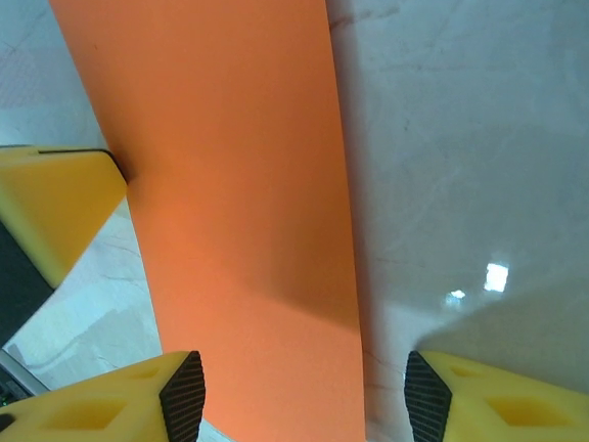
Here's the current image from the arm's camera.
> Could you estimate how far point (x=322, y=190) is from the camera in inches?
Around 3.5 inches.
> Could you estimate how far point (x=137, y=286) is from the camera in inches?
Around 6.6 inches.
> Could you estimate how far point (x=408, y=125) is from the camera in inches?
Around 2.9 inches.
